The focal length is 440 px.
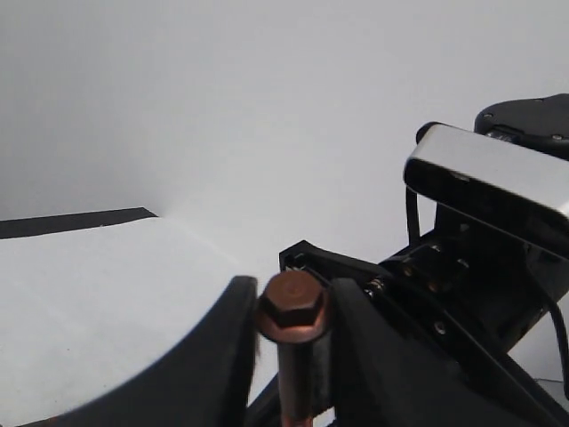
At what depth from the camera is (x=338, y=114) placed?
0.731 meters

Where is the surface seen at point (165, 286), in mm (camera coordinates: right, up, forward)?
(-180, -138, 665)

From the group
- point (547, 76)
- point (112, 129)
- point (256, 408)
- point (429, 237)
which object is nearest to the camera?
point (256, 408)

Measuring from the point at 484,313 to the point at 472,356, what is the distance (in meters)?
0.027

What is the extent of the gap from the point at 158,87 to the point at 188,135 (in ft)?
0.371

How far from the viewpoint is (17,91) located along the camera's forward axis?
1004 millimetres

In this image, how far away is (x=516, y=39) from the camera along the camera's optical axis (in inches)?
24.00

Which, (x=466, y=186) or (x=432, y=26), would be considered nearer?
(x=466, y=186)

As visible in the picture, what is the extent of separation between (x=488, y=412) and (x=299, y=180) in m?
0.720

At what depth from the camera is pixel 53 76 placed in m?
0.960

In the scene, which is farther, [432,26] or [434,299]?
[432,26]

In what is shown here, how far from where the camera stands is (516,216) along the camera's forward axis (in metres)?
0.161

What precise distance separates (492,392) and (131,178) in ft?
2.857

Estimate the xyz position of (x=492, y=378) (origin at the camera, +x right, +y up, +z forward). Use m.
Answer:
(0.075, -0.066, 0.159)

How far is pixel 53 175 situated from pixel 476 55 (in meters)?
0.890

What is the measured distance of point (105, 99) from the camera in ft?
3.017

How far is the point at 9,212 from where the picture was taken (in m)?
1.067

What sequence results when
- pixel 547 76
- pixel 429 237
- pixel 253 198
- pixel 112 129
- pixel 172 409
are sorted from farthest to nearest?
pixel 112 129, pixel 253 198, pixel 547 76, pixel 429 237, pixel 172 409

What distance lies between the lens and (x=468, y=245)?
0.204m

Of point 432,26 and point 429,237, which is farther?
point 432,26

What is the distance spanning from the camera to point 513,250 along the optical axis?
19.8 cm

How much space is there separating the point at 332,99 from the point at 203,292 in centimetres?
37.7

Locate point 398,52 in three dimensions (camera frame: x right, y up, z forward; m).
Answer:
(0.173, 0.216, 0.674)
